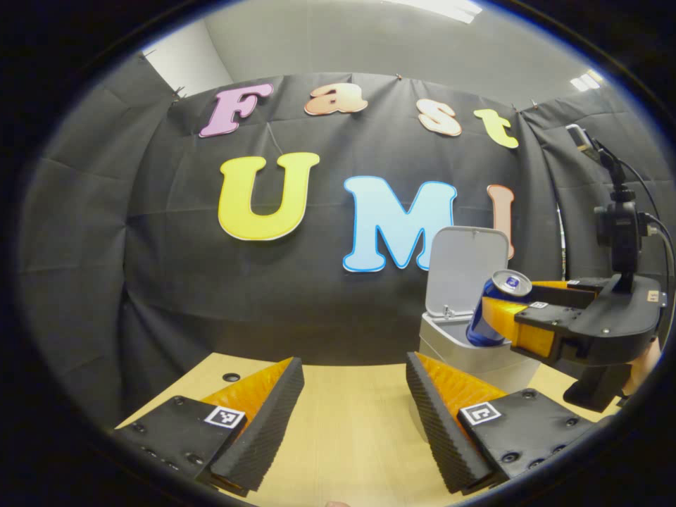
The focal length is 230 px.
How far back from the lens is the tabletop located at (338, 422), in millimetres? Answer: It's about 388 millimetres away.
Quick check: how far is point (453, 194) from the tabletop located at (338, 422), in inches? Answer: Roughly 35 inches.
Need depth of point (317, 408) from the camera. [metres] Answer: Maybe 0.45 metres.
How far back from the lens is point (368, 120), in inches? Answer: About 29 inches.
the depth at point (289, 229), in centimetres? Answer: Approximately 70 centimetres.
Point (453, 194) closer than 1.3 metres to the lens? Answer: Yes
